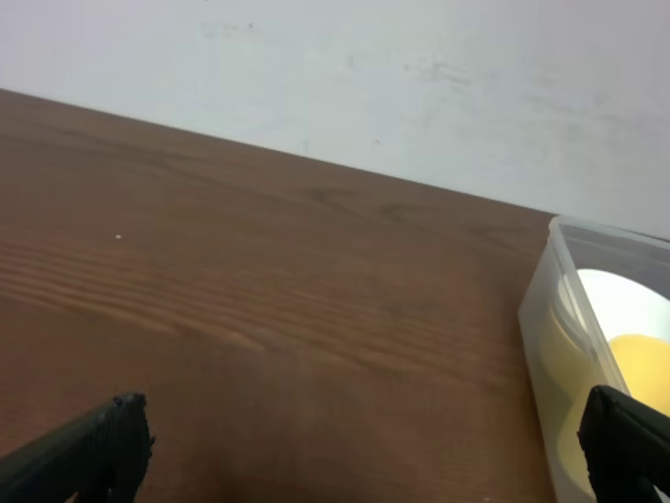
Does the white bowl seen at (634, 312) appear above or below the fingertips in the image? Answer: above
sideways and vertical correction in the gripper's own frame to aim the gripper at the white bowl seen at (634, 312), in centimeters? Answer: 23.0 right, 13.6 down
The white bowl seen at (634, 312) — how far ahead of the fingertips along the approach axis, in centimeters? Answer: 24.3
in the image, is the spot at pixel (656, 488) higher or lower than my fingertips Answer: lower
